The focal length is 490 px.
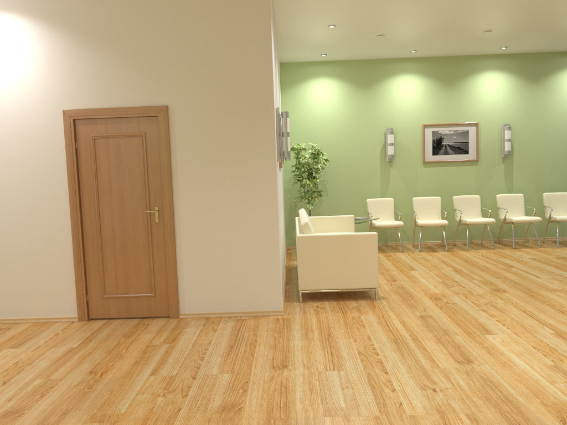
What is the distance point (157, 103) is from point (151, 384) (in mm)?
2662

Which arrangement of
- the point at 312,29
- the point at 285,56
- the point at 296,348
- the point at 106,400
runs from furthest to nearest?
the point at 285,56
the point at 312,29
the point at 296,348
the point at 106,400

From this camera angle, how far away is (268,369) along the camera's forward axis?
11.8 ft

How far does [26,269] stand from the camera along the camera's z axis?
16.2 feet

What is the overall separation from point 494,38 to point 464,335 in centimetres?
530

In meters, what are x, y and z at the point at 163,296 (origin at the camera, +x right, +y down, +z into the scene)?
(-1.21, 0.85, 4.96)

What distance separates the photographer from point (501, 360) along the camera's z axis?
3.62m

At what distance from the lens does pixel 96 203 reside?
4.88m

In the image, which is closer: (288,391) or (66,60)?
(288,391)

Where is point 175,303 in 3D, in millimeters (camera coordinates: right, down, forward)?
(-1088, 916, 4936)

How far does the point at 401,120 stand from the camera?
8.79 metres

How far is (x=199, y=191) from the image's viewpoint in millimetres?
4851

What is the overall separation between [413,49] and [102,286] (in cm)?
611

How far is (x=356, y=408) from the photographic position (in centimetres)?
298

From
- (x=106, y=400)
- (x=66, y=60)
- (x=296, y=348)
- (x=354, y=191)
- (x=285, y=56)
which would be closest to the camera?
(x=106, y=400)

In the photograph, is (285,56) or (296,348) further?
(285,56)

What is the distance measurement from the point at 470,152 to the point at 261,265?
5.55 metres

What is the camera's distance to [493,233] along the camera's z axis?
895 centimetres

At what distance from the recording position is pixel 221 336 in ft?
14.3

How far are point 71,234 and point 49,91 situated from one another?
141 cm

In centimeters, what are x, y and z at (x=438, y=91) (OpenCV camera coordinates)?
(276, -216, 874)

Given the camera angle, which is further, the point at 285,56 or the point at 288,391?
the point at 285,56

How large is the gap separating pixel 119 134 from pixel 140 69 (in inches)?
26.0
